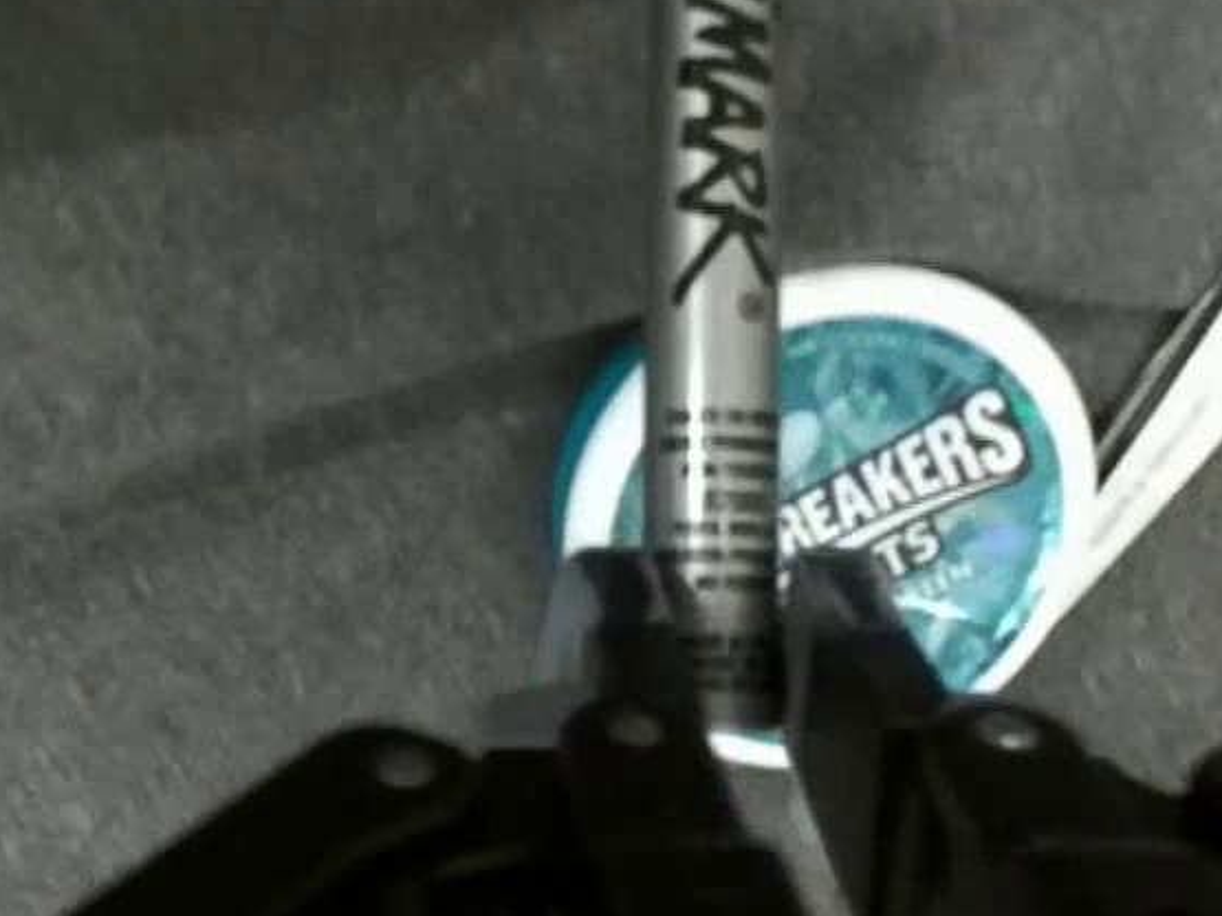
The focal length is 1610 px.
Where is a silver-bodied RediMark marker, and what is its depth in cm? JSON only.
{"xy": [716, 258], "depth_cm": 17.1}
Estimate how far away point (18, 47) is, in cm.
21.2
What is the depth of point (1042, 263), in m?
0.239
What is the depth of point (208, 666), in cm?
24.9
